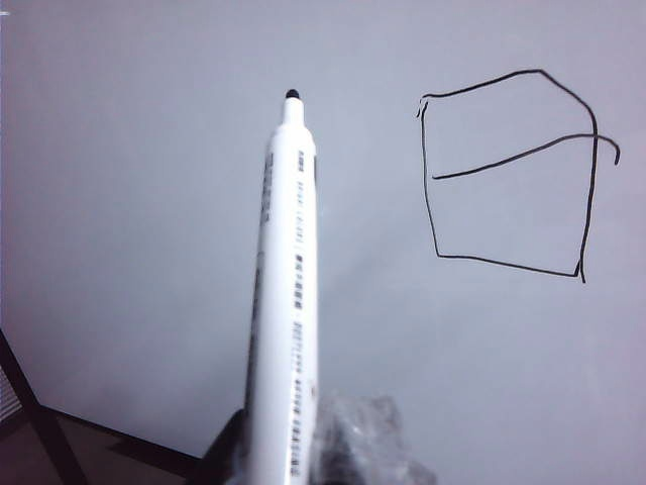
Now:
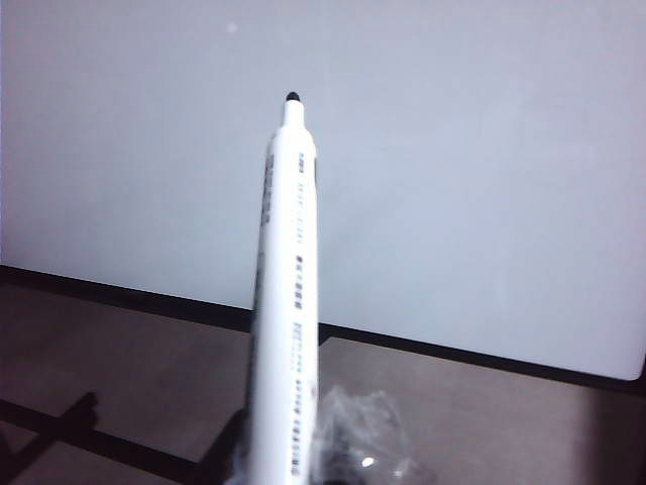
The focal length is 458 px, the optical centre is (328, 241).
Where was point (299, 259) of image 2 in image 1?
moved
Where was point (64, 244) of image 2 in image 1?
[191, 428]
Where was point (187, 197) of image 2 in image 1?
hidden
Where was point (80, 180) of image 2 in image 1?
[208, 386]
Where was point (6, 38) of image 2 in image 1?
[144, 281]
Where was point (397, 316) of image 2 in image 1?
out of view
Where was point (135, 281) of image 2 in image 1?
hidden
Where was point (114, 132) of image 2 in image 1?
[241, 358]
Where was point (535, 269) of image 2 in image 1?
out of view
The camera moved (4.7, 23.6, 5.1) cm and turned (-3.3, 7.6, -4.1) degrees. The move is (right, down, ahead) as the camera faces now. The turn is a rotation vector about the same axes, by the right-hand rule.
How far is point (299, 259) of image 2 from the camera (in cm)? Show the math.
Same point in image 1: it moved, so can't triangulate
Depth by eye ≈ 11.1 cm
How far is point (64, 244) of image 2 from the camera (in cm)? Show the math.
Same point in image 1: (191, 428)
Lens distortion: small
With the camera's turn undone = (191, 428) rotated by (3.3, -7.6, 4.1) degrees = (113, 394)
Disparity in y = 394 - 244 = 150 px
Pixels from centre = 394 - 241 = 153 px
Depth = (focal length · move down - pixels from centre · move ahead) / disparity = (458 · 23.6 - 153 · 5.1) / 150 = (10808.8 - 780.3) / 150 = 10028.5 / 150 = 66.9 cm
